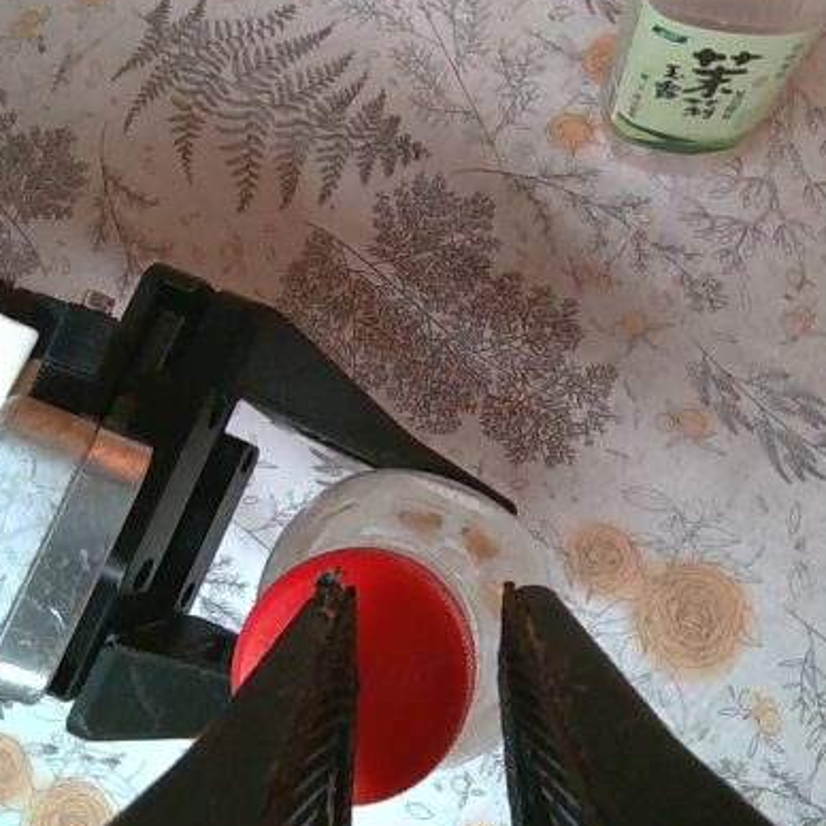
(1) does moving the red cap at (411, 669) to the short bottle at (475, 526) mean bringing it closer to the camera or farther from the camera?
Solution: farther
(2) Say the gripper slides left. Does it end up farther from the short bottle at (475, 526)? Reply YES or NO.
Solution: YES
